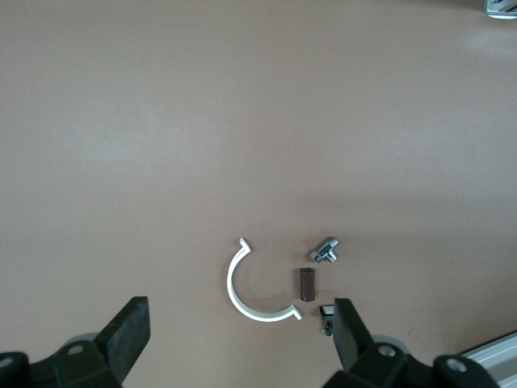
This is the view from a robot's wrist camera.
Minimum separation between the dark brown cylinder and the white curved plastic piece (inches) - 0.8 inches
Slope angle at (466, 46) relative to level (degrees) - 0°
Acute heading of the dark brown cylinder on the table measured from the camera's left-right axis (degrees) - 89°
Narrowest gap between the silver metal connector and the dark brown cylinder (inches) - 0.6 inches
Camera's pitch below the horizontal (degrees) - 84°
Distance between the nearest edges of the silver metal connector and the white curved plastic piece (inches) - 3.6 inches
